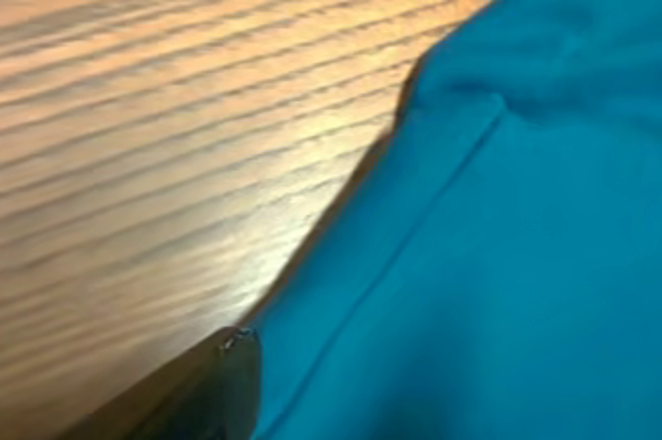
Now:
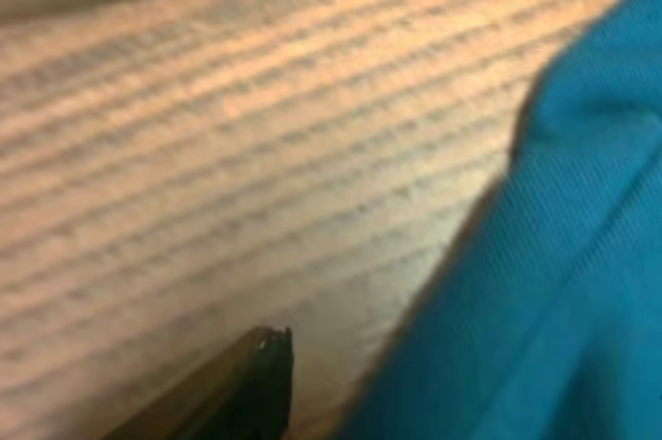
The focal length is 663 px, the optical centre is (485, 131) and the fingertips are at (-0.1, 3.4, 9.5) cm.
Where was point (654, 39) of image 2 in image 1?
[501, 42]
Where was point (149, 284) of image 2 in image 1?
[120, 196]
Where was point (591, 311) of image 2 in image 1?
[447, 227]
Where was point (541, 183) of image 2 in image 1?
[417, 137]
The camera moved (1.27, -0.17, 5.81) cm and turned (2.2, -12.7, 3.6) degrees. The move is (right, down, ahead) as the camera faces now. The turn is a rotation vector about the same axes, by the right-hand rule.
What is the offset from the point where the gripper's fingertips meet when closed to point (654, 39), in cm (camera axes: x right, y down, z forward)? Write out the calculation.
Match in image 1: (501, 42)
Lens distortion: small
Corrected for the turn = (501, 42) rotated by (-2.2, 12.7, -3.6) degrees = (646, 60)
Parallax in y = 60 - 39 = 21 px
Pixels from centre = 60 - 131 = -71 px
Depth = (focal length * move down - pixels from centre * move ahead) / parallax = (663 * (-0.17) - (-71) * 5.81) / 21 = (-112.71 - (-412.51)) / 21 = 299.8 / 21 = 14.3 cm
Right of the camera = (x - centre x) * depth / focal length = (654 - 485) * 14.3 / 663 = 3.6 cm
Down from the camera = (y - centre y) * depth / focal length = (39 - 131) * 14.3 / 663 = -2.0 cm
From the fingertips = (right, down, depth) - fingertips = (3.6, -2.0, 14.3) - (-0.1, 3.4, 9.5) = (3.7, -5.4, 4.8) cm
Is that point where the fingertips would close? no
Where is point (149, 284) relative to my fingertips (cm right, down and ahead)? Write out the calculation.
Match in image 1: (120, 196)
Lens distortion: small
Corrected for the turn = (120, 196) rotated by (-2.2, 12.7, -3.6) degrees = (297, 232)
Parallax in x = 297 - 149 = 148 px
Pixels from centre = 297 - 485 = -188 px
Depth = (focal length * move right - pixels from centre * move ahead) / parallax = (663 * 1.27 - (-188) * 5.81) / 148 = (842.01 - (-1092.28)) / 148 = 1934.29 / 148 = 13.1 cm
Right of the camera ≈ -6.8 cm
Down from the camera ≈ 3.1 cm
From the fingertips = (right, down, depth) - fingertips = (-6.8, 3.1, 13.1) - (-0.1, 3.4, 9.5) = (-6.7, -0.3, 3.6) cm
Is that point where the fingertips would close? no
